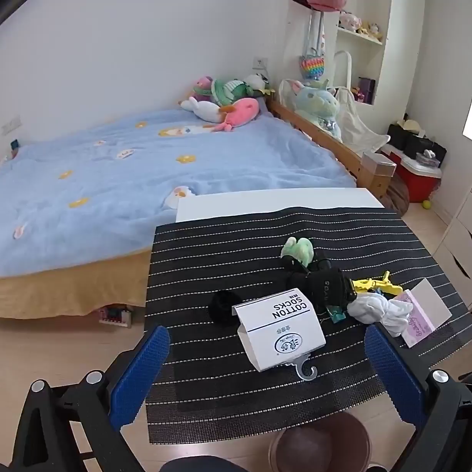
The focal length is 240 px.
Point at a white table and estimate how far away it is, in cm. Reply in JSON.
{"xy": [265, 199], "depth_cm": 40.8}
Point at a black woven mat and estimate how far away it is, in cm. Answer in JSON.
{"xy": [226, 247], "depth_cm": 31.6}
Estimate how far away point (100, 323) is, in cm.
69.5
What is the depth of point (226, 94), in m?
1.033
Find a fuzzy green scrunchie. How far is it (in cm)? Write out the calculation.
Location: (298, 249)
Opposite edges: (284, 244), (313, 255)
Size in the image = √((313 − 284)² + (255 − 244)²) = 31 px
Actual size ≈ 3.9 cm
Depth = focal length × actual size ÷ size in the image = 240 × 3.9 ÷ 31 = 30.2 cm
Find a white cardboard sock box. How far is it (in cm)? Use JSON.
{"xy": [280, 328], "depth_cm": 19.4}
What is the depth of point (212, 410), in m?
0.175
